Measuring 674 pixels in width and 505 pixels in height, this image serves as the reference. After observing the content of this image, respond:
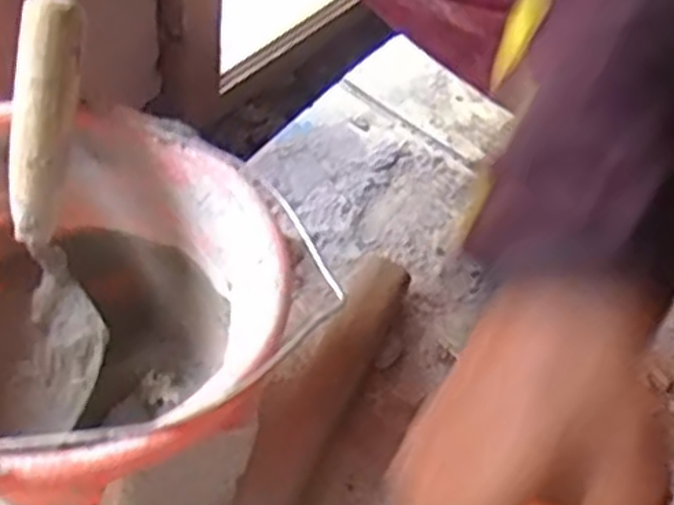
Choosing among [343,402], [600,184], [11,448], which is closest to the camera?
[600,184]

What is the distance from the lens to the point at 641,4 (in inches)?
11.68

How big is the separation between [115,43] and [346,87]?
0.651 feet

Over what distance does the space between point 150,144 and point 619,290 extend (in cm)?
30.6

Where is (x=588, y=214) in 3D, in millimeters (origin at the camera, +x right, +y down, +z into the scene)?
(68, -9, 258)

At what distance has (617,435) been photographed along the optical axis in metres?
0.25

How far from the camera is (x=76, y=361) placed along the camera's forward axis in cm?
49.8

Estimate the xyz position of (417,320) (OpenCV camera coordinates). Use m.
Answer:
(0.056, 0.050, 0.632)

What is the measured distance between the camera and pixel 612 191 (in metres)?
0.26

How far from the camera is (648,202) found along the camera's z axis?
10.11 inches

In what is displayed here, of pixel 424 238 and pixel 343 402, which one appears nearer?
pixel 343 402

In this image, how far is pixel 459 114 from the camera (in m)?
0.76

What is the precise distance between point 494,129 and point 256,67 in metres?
0.23

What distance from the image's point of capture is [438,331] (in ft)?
2.05

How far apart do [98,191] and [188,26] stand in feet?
0.80

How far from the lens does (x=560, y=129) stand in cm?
28.2

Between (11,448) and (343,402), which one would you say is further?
(343,402)

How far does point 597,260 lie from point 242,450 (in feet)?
0.77

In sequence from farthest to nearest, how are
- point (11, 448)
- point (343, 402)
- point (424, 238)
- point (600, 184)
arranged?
point (424, 238) → point (343, 402) → point (11, 448) → point (600, 184)

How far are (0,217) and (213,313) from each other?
15.3 centimetres

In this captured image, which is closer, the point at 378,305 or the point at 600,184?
the point at 600,184

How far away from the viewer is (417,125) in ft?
2.45

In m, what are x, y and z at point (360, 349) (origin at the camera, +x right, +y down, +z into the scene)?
(0.014, 0.065, 0.579)
